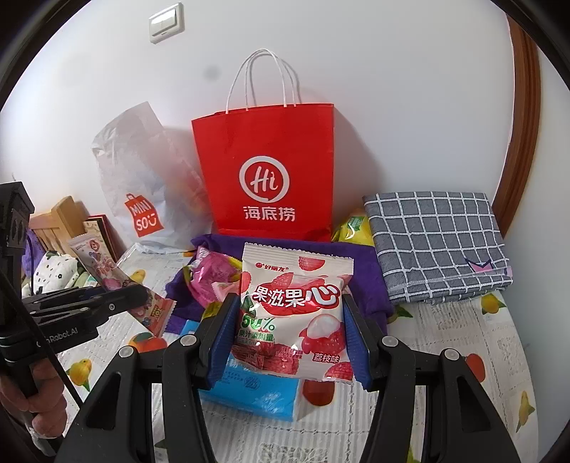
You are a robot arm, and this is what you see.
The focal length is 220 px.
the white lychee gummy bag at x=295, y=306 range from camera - 102 millimetres
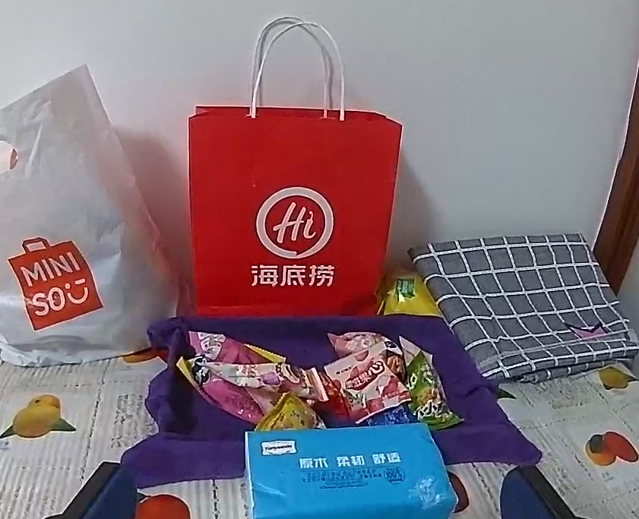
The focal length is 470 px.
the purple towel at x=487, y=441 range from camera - 398 millimetres
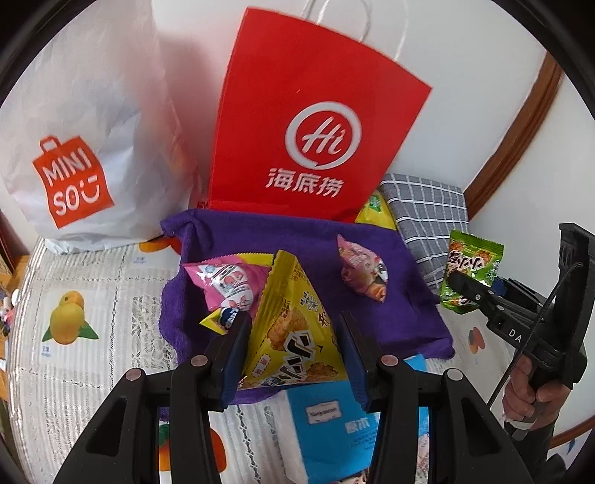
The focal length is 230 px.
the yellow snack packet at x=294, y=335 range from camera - 85 millimetres
